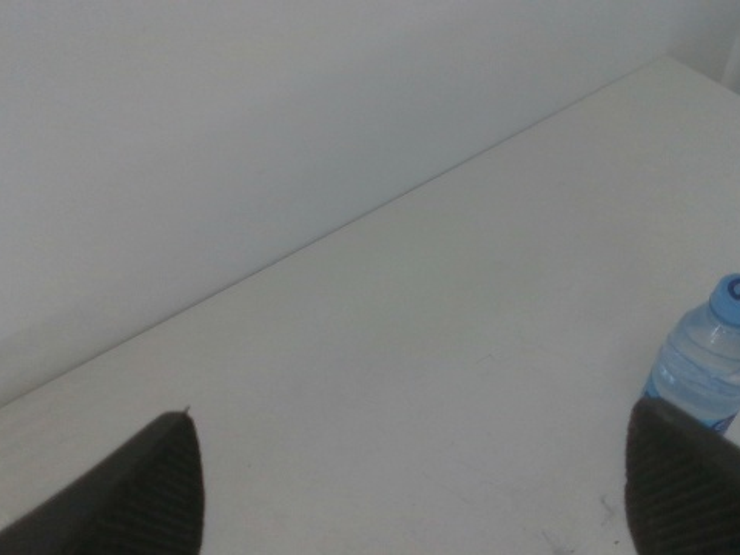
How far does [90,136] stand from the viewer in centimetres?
51.0

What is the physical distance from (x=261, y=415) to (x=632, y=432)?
0.504 metres

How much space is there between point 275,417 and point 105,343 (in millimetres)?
181

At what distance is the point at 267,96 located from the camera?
571 mm

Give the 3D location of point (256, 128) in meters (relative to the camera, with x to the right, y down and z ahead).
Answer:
(-0.094, -0.124, 0.586)

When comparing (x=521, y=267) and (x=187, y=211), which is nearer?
(x=187, y=211)

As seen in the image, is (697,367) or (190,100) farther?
(190,100)

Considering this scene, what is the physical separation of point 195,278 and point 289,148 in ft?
0.497

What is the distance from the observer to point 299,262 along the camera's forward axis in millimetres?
697

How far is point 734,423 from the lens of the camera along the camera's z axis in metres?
0.537

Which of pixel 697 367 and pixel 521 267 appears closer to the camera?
pixel 697 367

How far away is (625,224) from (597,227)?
0.027 metres

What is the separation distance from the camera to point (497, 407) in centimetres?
57.0

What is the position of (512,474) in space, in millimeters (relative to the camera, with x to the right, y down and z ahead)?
(110, 151, 532)

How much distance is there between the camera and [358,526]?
52.0 centimetres

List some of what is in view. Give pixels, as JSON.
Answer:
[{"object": "water bottle", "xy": [706, 353]}]

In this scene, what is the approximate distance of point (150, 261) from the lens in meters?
0.614

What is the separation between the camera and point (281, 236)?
685mm
